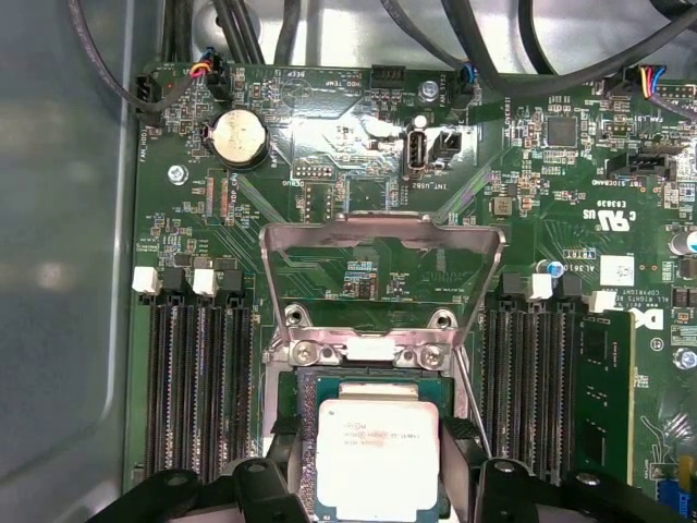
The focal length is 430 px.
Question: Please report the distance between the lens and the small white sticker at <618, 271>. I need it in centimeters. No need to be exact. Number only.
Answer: 17

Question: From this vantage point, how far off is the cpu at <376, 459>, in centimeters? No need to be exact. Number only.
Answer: 15

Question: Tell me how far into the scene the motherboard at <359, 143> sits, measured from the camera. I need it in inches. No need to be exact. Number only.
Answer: 7

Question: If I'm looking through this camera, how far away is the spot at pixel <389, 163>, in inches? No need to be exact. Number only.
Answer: 7

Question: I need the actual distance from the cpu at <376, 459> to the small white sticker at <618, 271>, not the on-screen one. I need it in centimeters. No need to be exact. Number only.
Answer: 12

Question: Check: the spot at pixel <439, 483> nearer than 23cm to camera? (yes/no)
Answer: yes

